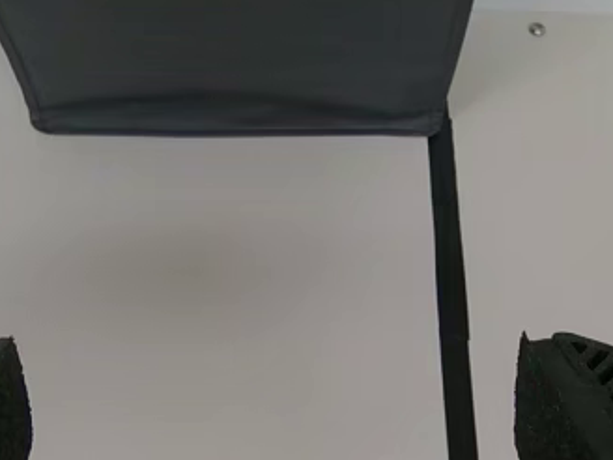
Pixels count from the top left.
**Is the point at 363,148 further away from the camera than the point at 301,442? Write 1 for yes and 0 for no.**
1

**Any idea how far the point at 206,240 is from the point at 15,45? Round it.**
17 centimeters

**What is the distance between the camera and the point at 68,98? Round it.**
52 centimeters

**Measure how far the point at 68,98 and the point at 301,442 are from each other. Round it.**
28 centimeters

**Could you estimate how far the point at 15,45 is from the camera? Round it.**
48 centimeters

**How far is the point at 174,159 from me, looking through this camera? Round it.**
53 centimeters

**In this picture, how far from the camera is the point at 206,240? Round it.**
50 centimeters

